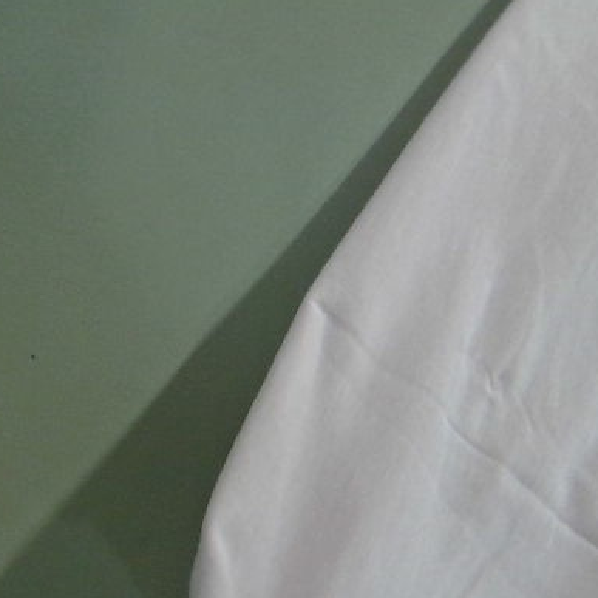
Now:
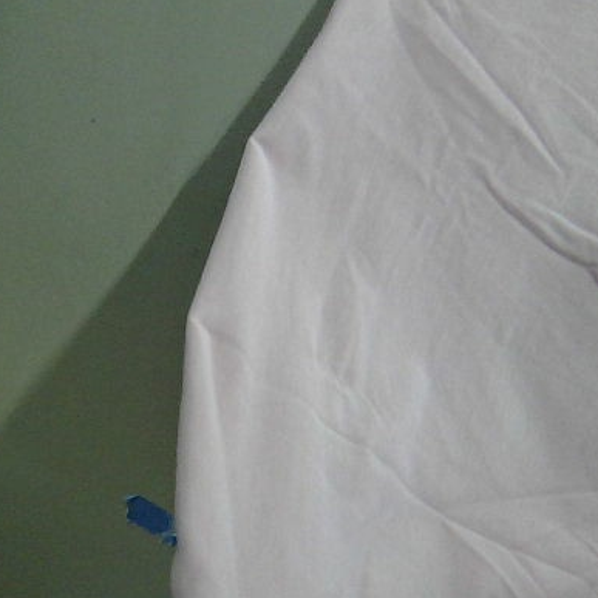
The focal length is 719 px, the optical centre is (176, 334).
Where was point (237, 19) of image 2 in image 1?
[227, 239]
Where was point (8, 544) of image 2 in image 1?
out of view
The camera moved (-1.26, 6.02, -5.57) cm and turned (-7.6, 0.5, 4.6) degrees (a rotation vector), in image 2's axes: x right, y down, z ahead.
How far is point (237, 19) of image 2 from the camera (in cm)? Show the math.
In image 1: (227, 239)
Lens distortion: small
With the camera's turn undone = (227, 239) rotated by (7.6, -0.5, -4.6) degrees = (210, 136)
Shift in y = 136 − 19 = 117 px
Pixels from centre = 136 − 334 = -198 px
Depth = (focal length × move down − pixels from centre × move ahead) ÷ shift = (719 × 6.02 − (-198) × (-5.57)) ÷ 117 = (4328.38 − 1102.86) ÷ 117 = 3225.52 ÷ 117 = 27.6 cm
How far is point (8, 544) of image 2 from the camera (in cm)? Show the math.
In image 1: out of view, so can't triangulate
Estimated depth ≈ 27.1 cm
